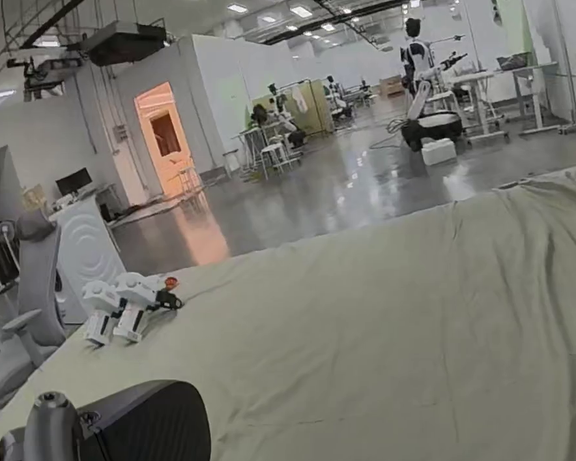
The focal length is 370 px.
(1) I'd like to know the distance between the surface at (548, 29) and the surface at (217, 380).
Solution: About 395.6 cm.
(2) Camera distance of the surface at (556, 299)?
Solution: About 52.2 cm.
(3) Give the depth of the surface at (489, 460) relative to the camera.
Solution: About 35.3 cm.
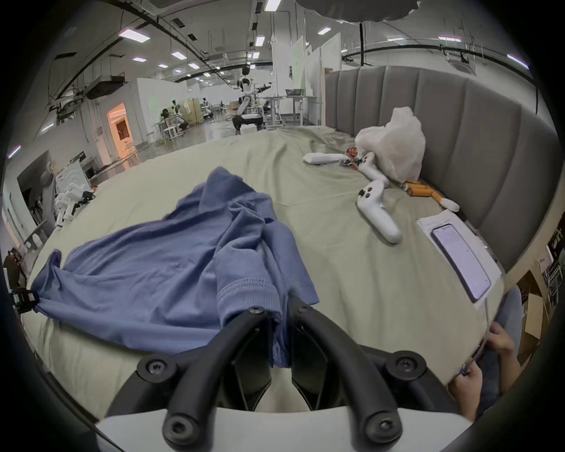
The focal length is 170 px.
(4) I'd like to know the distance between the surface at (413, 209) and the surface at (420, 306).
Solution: About 22.6 cm.
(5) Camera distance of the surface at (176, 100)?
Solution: About 447.7 cm.
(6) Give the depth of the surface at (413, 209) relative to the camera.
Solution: About 29.2 cm.
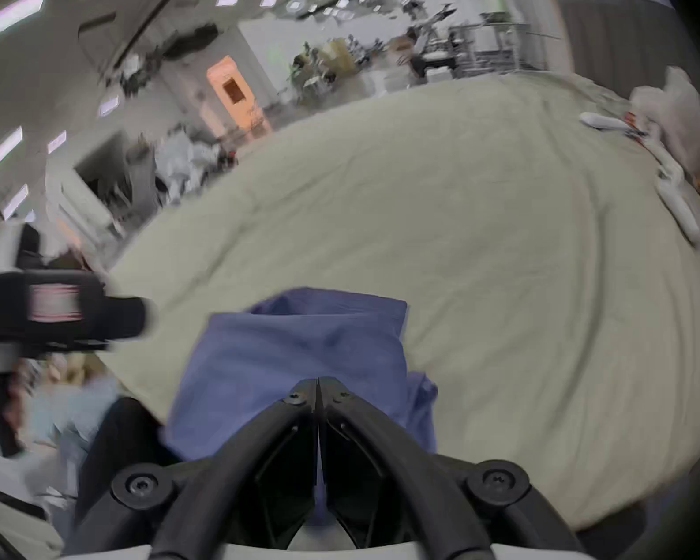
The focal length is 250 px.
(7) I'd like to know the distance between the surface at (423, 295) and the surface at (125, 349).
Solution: About 51.8 cm.
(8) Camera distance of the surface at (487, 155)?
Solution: About 32.1 cm.
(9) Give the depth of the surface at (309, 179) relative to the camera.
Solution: About 46.4 cm.
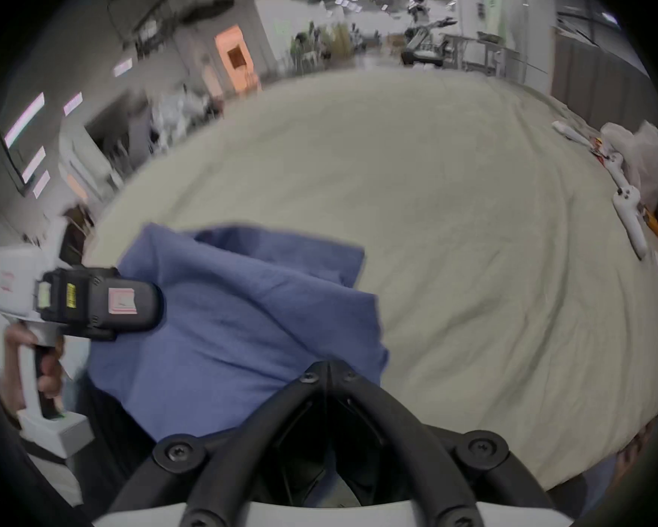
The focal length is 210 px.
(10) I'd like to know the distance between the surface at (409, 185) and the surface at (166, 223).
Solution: About 37.0 cm.
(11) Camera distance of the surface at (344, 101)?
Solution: About 38.3 cm.
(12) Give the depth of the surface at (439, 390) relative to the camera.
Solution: About 10.6 cm.
